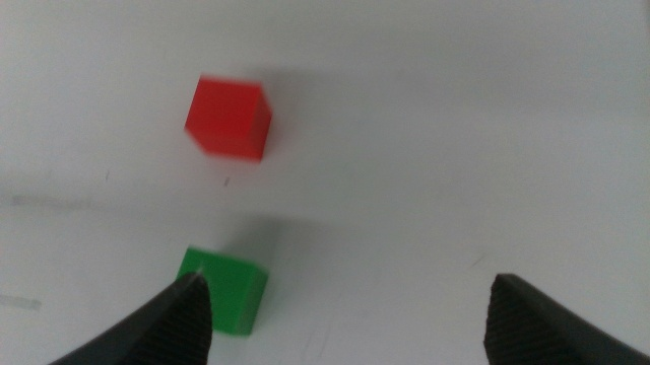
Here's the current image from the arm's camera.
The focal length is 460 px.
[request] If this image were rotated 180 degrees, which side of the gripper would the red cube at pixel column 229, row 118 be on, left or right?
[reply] Right.
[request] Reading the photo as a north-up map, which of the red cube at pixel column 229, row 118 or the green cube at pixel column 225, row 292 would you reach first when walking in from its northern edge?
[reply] The red cube.
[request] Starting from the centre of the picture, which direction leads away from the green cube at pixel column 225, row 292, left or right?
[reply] Right.
